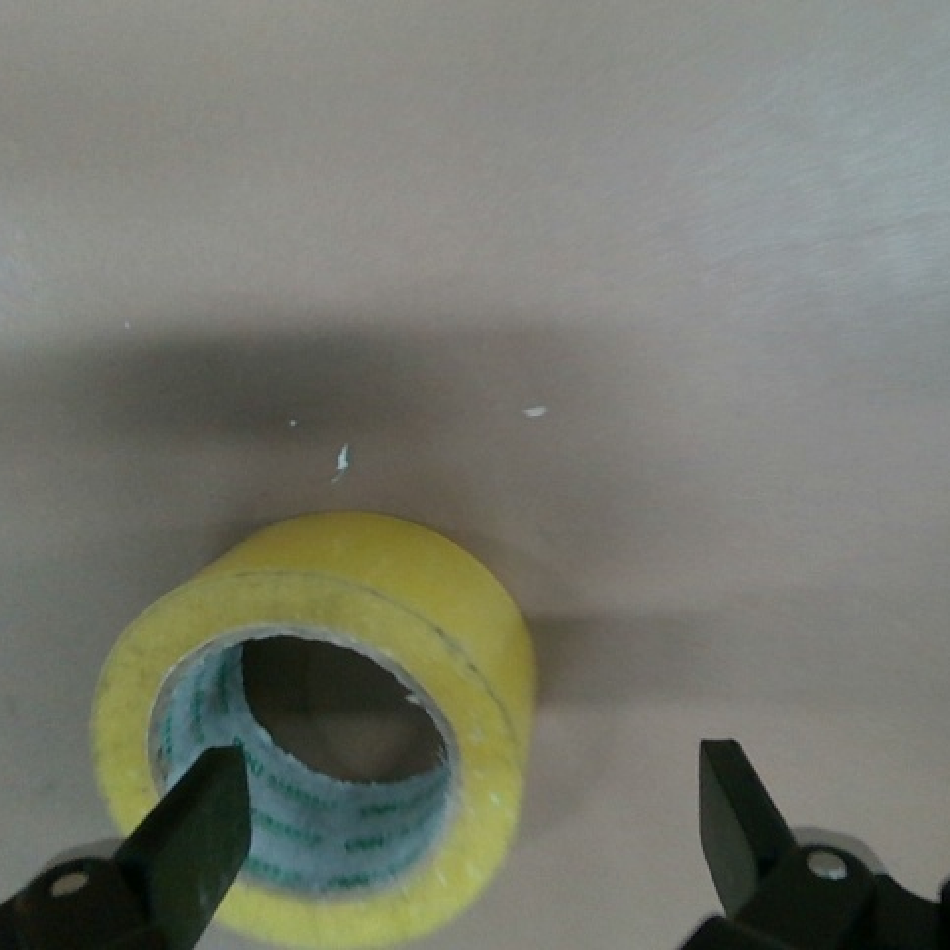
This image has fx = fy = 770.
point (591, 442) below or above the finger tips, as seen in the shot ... above
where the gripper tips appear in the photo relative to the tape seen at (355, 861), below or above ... above
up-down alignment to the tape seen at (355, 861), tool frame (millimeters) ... down by 49
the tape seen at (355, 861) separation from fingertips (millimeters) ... 71
